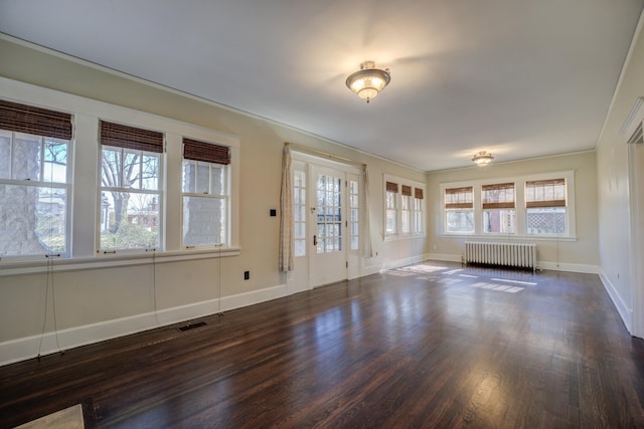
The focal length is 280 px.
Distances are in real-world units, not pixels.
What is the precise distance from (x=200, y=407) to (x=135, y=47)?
3.09 meters

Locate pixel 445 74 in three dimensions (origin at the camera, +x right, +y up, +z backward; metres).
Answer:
(1.34, 1.52, -3.10)

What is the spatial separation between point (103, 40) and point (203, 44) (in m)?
0.89

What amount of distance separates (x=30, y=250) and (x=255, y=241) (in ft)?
7.73

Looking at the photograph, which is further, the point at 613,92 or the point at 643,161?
the point at 613,92

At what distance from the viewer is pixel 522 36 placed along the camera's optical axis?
96.9 inches

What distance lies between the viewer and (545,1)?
2.08 metres

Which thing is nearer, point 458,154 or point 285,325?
point 285,325

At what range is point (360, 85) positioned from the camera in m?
2.98

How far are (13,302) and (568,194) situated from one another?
959cm

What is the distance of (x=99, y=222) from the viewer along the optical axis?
2.97 meters

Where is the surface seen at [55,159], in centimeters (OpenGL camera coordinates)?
(-257, 53, -275)

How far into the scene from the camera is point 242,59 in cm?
285

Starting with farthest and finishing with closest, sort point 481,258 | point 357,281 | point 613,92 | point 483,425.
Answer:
point 481,258, point 357,281, point 613,92, point 483,425

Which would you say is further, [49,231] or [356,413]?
[49,231]

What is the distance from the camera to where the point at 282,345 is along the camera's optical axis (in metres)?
2.83

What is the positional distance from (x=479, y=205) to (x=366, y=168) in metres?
3.84

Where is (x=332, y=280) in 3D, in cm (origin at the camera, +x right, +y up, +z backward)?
(21, -131, -561)

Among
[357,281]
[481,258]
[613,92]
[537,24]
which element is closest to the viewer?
[537,24]

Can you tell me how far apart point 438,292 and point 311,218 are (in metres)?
2.51

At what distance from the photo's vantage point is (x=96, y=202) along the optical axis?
116 inches

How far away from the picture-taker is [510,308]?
3900mm

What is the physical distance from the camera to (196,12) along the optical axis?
2211 millimetres
